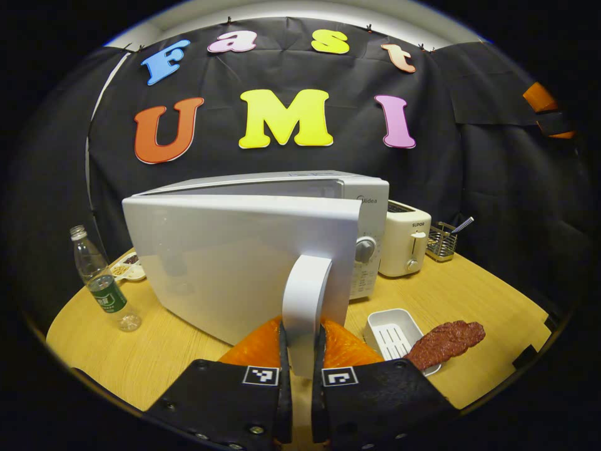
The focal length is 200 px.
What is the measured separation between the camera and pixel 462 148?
623 mm

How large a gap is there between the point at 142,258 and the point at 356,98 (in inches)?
35.59

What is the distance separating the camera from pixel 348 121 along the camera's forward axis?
2.207ft

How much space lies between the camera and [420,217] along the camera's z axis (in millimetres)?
350

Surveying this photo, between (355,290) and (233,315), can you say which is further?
(355,290)

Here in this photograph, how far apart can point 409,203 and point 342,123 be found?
465 mm

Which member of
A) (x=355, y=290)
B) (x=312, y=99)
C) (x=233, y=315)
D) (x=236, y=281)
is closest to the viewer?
(x=236, y=281)

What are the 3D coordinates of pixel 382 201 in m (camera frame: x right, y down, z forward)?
(0.115, -0.039, 0.265)

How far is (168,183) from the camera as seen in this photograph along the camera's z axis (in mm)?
596

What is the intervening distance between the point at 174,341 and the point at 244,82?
2.966 feet

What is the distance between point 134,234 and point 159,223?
0.102m

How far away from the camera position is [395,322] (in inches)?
9.84

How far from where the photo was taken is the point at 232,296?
0.163 meters

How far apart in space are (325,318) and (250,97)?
31.50 inches

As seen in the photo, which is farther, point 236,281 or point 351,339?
point 236,281

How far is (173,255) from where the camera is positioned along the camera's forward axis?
0.594 ft

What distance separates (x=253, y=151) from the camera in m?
0.653

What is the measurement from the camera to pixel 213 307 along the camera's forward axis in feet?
0.616

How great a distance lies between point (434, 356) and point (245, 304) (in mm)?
222

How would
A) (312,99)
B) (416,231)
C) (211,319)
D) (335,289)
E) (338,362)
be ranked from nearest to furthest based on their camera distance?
(338,362)
(335,289)
(211,319)
(416,231)
(312,99)

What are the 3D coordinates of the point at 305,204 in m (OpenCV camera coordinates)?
(0.003, -0.014, 0.120)

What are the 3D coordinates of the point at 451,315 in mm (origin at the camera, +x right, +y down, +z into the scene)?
(276, 186, 252)

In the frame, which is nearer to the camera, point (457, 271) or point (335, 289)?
point (335, 289)
